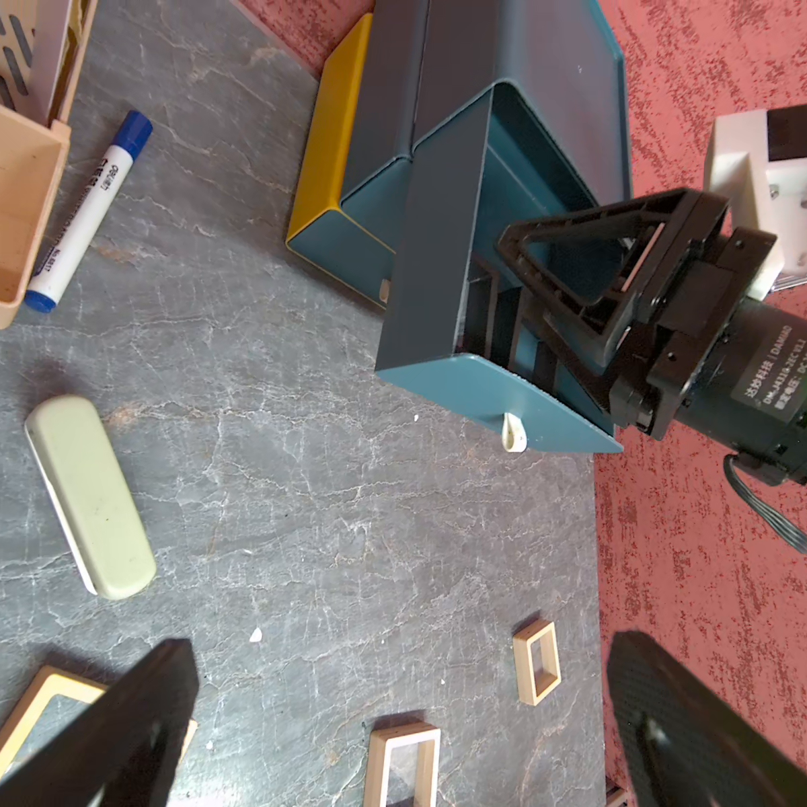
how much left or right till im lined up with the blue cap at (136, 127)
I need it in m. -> 0.178 metres left
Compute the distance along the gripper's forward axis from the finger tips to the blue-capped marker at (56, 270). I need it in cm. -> 20.1 centimetres
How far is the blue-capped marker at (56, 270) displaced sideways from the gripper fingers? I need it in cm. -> 19.8 centimetres left
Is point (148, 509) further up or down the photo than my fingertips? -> up
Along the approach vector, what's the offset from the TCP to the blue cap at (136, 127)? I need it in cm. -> 28.6 centimetres
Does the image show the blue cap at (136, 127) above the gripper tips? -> yes
